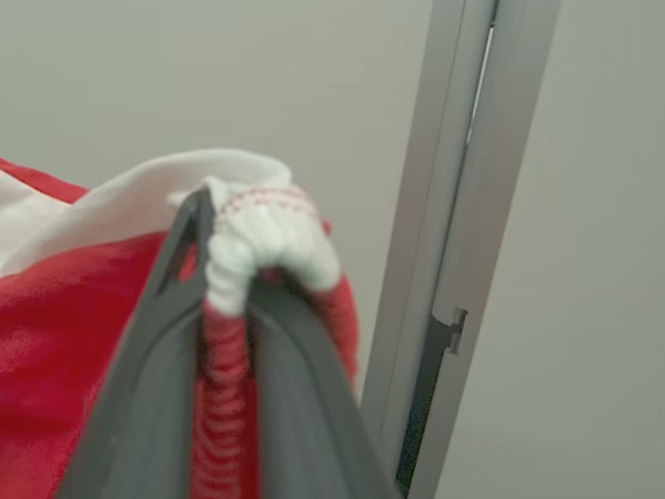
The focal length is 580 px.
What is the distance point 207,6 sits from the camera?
41.1cm

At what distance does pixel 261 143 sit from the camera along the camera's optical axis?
441 millimetres

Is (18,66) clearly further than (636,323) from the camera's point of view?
Yes

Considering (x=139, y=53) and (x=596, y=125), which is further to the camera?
(x=139, y=53)

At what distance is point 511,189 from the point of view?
1.309 ft

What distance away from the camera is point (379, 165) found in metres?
0.425

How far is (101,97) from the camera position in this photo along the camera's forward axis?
45.9 centimetres

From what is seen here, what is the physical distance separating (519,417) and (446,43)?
10.38 inches

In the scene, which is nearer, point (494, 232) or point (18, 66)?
point (494, 232)

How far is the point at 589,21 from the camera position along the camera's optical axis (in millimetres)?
360

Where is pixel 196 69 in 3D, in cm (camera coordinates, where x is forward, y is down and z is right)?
(42.9, -14.2, -10.6)

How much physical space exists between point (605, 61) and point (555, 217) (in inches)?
3.93

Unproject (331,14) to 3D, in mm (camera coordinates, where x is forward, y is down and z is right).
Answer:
(394, -166, 0)

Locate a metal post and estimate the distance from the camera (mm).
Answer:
[494,113], 392 mm

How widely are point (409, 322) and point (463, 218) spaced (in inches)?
3.47

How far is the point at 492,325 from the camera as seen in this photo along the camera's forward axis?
1.405 feet

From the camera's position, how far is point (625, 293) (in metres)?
0.408

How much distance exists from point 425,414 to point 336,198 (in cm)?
17.5
